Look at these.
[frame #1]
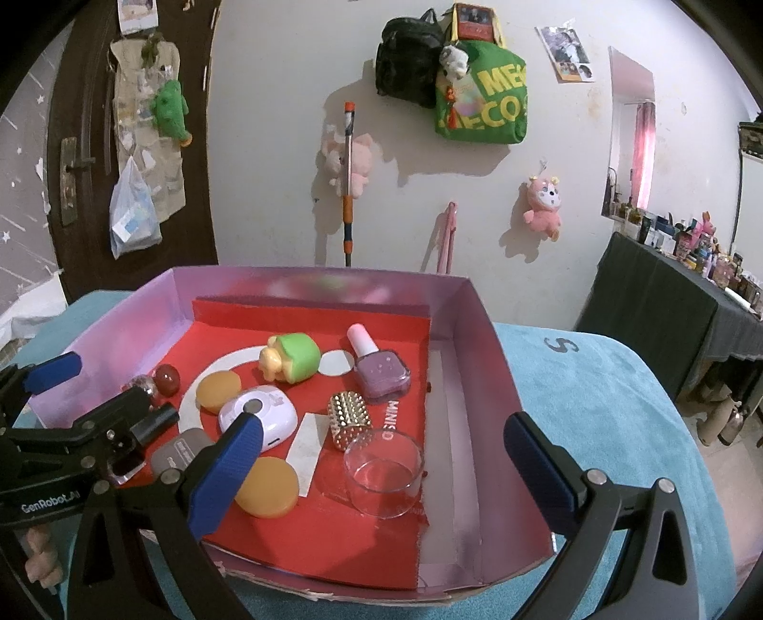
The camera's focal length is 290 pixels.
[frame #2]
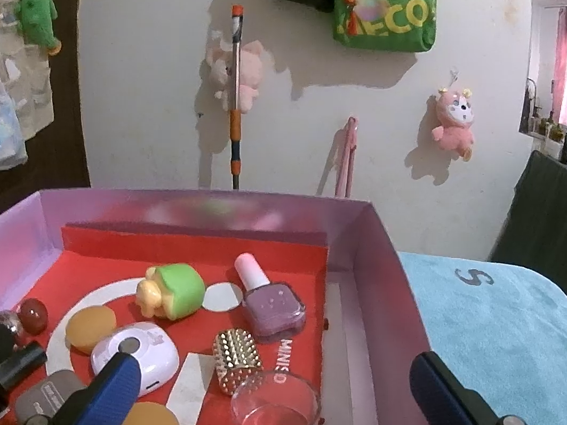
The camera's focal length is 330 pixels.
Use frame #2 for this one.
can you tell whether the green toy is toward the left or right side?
left
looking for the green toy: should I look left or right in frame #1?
left
